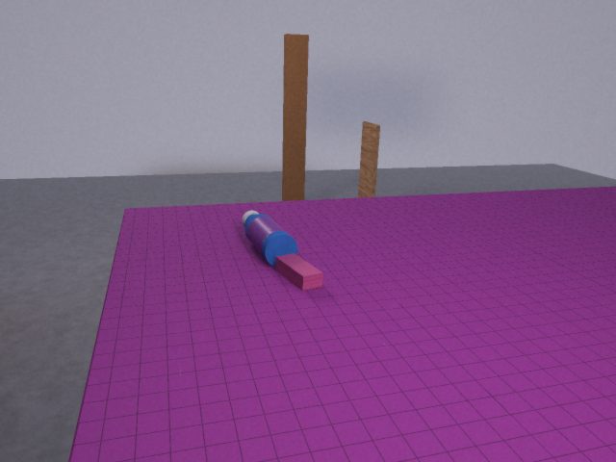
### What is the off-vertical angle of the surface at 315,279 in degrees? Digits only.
1

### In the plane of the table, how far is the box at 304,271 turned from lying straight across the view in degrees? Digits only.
60

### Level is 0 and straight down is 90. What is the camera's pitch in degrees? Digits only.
18

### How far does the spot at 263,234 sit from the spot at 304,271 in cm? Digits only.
9.6

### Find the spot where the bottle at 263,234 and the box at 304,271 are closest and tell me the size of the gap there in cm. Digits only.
0.4

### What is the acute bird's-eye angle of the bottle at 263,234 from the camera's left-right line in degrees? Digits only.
68

